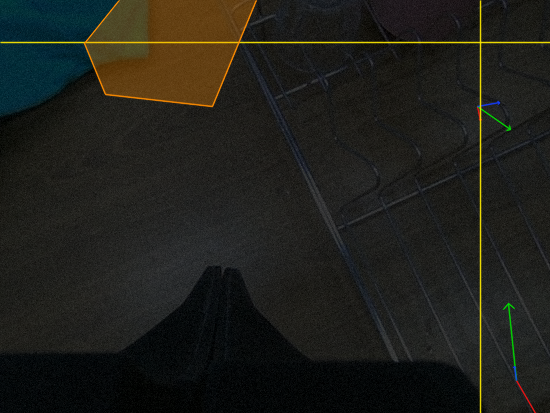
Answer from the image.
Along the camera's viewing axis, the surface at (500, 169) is 0.366 metres out.
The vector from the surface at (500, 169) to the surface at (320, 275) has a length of 0.165 metres.
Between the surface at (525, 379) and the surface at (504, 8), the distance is 0.294 metres.
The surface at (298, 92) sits 0.373 metres from the camera.
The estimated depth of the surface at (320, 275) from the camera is 0.353 metres.
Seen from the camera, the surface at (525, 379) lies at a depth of 0.346 metres.
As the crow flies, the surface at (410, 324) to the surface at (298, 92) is 0.204 metres.
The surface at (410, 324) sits 0.349 metres from the camera.
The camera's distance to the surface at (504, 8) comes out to 0.382 metres.
